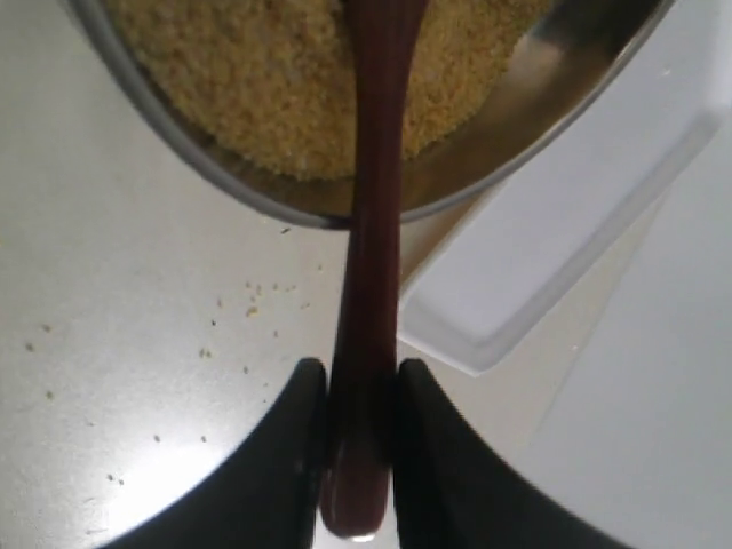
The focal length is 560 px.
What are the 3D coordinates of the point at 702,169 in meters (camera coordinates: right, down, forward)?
(0.253, -0.060, 0.424)

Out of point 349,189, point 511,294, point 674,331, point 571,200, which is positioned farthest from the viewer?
point 674,331

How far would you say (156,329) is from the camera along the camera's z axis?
18.9 centimetres

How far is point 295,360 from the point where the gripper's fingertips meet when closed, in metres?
0.142

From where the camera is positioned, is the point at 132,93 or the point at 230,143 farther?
the point at 230,143

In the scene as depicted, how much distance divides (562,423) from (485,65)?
0.659 meters

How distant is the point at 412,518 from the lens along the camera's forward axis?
8.8 cm

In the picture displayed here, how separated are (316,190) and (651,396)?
55.5cm

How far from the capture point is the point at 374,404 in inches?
4.14

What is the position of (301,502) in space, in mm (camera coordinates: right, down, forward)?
(-8, 31, 70)

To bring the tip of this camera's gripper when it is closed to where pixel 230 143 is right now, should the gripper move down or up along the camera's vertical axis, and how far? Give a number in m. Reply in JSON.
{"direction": "up", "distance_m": 0.049}

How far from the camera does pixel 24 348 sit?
0.161 metres

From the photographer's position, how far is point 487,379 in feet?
1.520

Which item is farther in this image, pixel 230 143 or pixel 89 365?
pixel 89 365

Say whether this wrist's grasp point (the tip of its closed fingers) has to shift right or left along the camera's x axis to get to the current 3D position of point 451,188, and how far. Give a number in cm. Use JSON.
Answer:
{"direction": "right", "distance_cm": 2.0}

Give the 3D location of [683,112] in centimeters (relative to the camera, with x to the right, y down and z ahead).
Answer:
(20.2, -8.7, 36.1)

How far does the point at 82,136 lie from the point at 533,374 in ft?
1.631

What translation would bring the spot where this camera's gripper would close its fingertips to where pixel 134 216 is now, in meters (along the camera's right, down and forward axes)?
(-0.063, -0.041, 0.036)

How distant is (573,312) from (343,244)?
0.342m

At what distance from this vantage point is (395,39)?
0.100m

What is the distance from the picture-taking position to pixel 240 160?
92 mm

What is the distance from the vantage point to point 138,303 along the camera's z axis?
0.580ft

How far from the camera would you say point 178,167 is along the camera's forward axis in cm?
15.6

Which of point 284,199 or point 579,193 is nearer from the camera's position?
point 284,199

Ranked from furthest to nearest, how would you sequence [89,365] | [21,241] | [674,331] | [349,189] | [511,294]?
[674,331] → [511,294] → [89,365] → [21,241] → [349,189]

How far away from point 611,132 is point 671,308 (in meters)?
0.253

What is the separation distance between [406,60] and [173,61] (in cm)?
4.2
